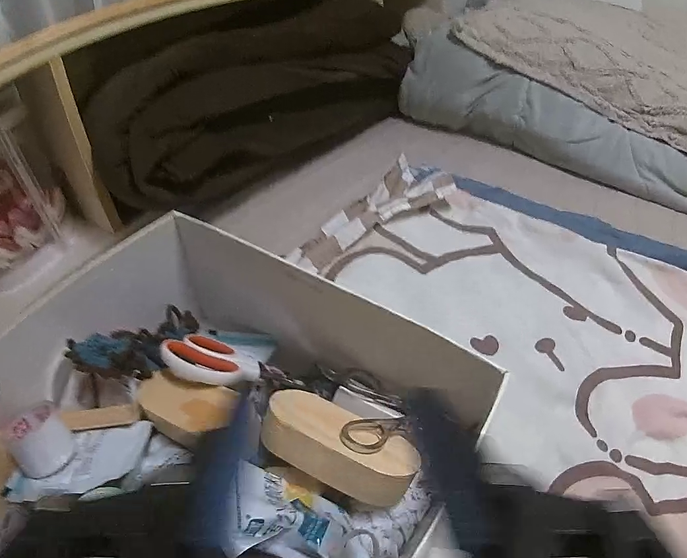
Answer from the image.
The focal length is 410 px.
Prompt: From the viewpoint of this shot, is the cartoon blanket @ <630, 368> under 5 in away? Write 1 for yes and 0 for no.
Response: 0

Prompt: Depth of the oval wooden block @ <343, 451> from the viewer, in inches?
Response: 7.5

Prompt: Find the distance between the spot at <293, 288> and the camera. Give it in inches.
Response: 10.0

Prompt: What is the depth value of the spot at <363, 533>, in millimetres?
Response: 173

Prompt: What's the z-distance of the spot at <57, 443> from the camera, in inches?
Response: 7.0

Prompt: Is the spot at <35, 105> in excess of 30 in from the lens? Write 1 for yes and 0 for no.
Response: 0

